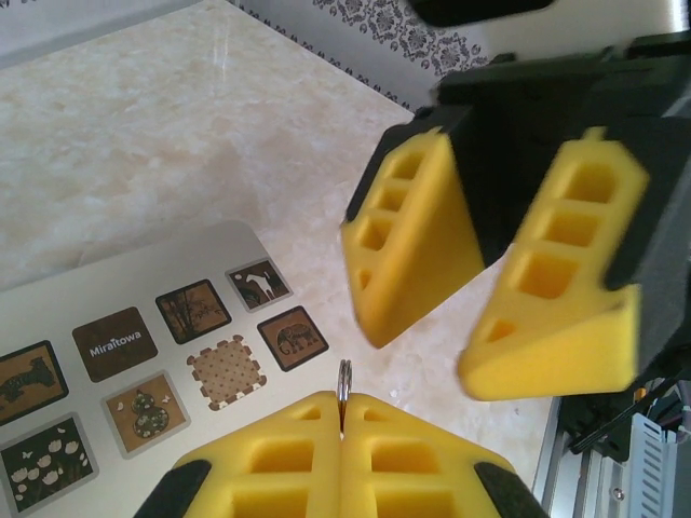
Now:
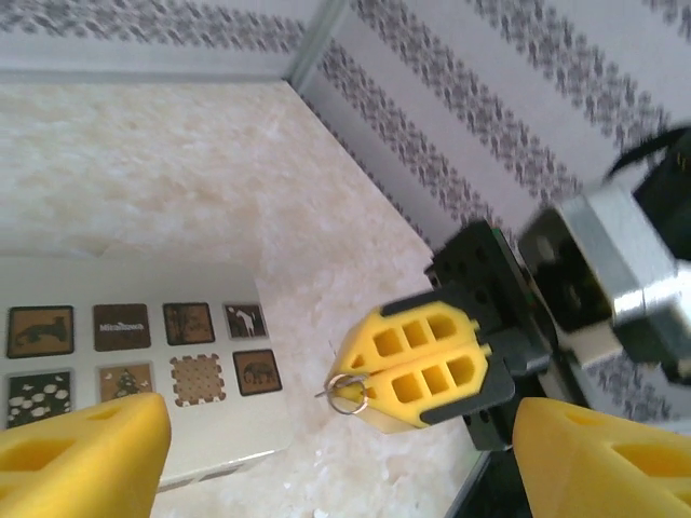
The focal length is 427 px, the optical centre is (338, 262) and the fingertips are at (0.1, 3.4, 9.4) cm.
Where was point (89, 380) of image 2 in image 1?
[98, 419]
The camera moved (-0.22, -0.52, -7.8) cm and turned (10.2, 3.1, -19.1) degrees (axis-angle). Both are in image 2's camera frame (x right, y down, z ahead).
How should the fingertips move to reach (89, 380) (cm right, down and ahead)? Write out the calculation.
In image 1: (98, 419)
Lens distortion: small
Without the rotation = (98, 419) rotated by (-10.2, -3.1, 19.1) degrees = (-8, 414)
Parallax in x = -8 - 89 = -97 px
Pixels from centre = -8 - 338 = -346 px
Depth = (focal length * move right - pixels from centre * move ahead) / parallax = (427 * (-0.22) - (-346) * (-7.8)) / (-97) = (-93.94 - 2698.8) / (-97) = -2792.74 / (-97) = 28.8 cm
Right of the camera ≈ -17.1 cm
Down from the camera ≈ 8.1 cm
From the fingertips = (right, down, depth) - fingertips = (-17.1, 8.1, 28.8) - (0.1, 3.4, 9.4) = (-17.2, 4.7, 19.4) cm
Between the fingers? no
